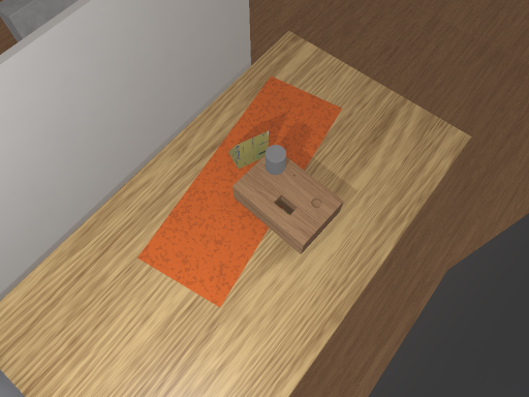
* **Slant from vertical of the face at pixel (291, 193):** 89°
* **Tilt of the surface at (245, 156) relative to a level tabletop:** 90°
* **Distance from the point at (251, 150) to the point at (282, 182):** 11.5 centimeters
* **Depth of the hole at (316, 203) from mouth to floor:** 0.7 centimeters
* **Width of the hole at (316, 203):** 2.4 centimeters
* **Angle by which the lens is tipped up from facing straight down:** 26°
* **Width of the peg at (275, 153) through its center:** 4.7 centimeters
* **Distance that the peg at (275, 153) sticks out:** 5.6 centimeters
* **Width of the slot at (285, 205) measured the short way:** 2.6 centimeters
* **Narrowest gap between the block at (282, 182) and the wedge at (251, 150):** 1.9 centimeters
